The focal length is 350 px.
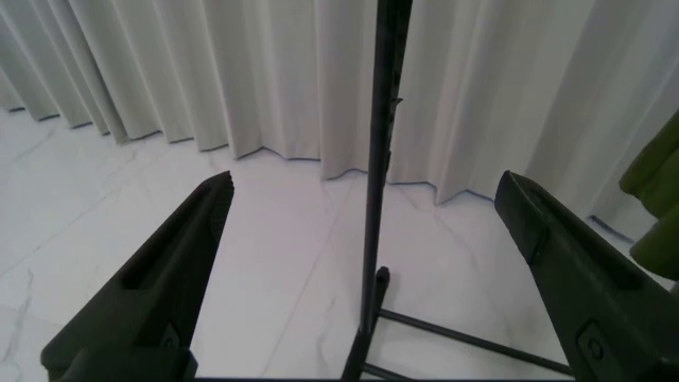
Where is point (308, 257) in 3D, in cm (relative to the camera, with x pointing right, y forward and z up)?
(-8.6, 98.4, -18.5)

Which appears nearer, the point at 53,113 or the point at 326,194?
the point at 326,194

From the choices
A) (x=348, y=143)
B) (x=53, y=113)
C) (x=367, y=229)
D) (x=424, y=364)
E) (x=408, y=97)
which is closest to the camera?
(x=367, y=229)

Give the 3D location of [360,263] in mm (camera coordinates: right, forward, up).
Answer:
(61, 953, -197)

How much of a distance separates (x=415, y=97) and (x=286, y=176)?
21.05 inches

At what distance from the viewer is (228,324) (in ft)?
2.676

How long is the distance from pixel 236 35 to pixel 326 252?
2.448ft

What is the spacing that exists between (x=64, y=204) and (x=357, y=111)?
40.47 inches

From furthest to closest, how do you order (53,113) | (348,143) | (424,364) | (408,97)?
(53,113)
(348,143)
(408,97)
(424,364)

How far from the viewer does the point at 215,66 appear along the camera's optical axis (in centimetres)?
110.7

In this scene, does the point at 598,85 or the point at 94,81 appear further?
the point at 94,81

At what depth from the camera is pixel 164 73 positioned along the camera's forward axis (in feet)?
4.049

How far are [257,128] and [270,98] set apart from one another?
6.07 inches

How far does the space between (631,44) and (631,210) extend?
0.486m

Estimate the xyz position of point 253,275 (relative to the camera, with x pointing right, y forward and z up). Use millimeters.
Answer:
(-231, 929, -224)

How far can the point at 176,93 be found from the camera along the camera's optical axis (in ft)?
4.207

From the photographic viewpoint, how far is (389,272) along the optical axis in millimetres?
947

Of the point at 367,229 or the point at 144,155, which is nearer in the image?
the point at 367,229

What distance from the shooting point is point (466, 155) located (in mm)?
1088

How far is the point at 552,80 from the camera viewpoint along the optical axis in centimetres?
87.8

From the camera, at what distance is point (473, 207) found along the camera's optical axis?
1.157 meters

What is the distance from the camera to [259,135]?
1.340 metres

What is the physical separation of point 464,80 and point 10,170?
1.624 meters
